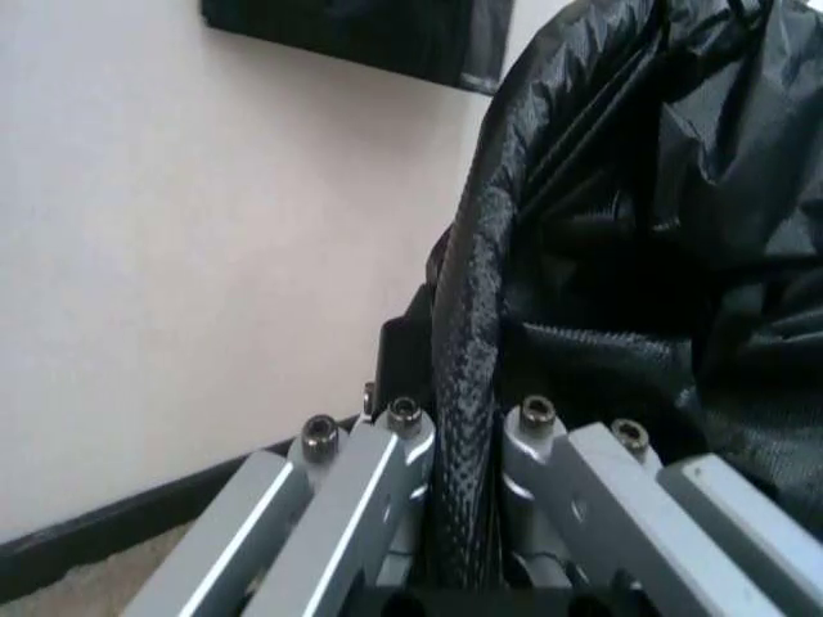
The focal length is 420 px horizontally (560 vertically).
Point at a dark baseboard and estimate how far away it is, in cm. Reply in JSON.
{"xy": [35, 559], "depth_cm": 39.4}
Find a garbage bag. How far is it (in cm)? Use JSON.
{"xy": [444, 41], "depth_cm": 37.8}
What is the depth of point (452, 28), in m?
0.377
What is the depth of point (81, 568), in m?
0.425
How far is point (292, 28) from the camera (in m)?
0.330
